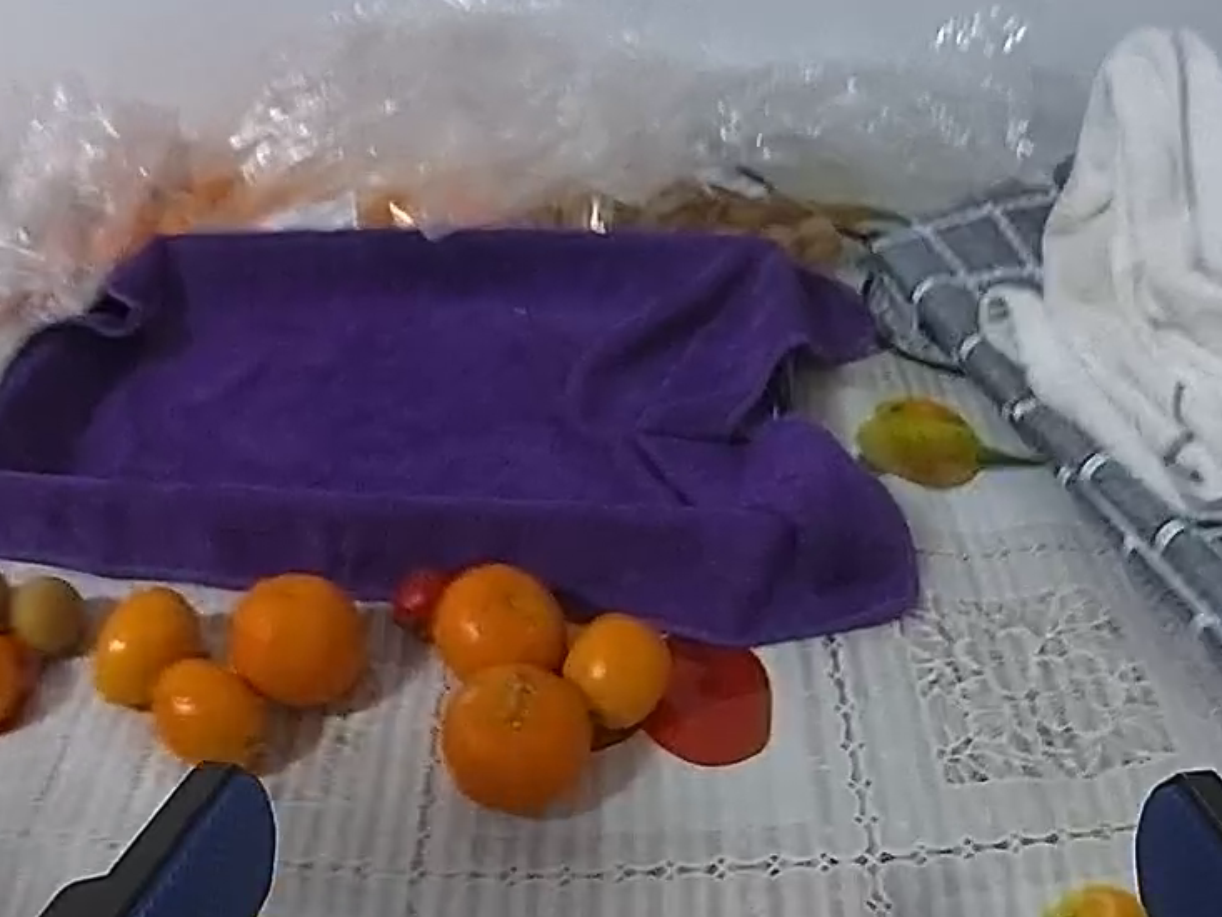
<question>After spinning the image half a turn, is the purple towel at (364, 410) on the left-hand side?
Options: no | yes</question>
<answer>no</answer>
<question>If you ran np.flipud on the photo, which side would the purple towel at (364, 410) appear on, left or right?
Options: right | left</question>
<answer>left</answer>
